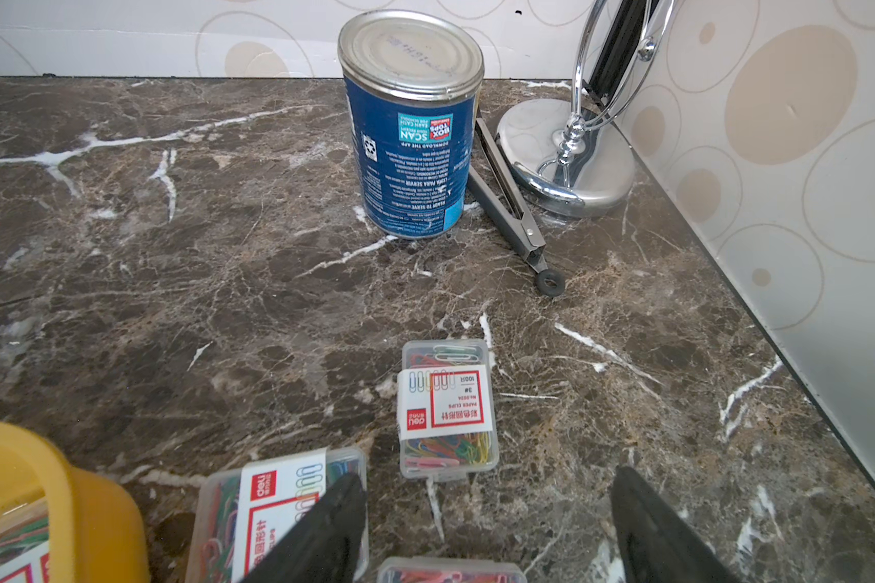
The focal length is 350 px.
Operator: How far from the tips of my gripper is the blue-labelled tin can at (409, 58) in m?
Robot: Around 0.210 meters
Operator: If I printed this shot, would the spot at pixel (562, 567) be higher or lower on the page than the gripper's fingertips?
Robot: Lower
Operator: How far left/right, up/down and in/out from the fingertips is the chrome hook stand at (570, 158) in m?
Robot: 0.075 meters right; 0.049 meters up; 0.286 meters forward
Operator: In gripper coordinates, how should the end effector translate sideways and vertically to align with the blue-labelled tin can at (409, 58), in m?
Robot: 0.047 meters left; 0.113 meters up
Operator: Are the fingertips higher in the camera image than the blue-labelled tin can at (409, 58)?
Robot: No
